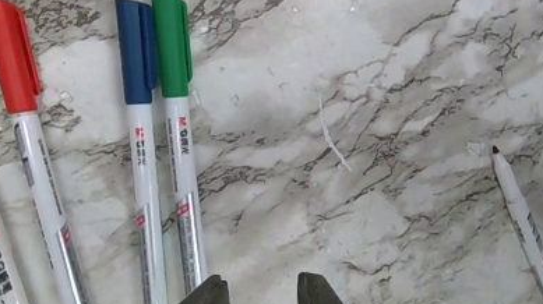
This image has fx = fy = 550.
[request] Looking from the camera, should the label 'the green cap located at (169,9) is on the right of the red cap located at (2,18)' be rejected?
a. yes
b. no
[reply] b.
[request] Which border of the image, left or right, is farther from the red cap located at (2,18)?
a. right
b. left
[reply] a.
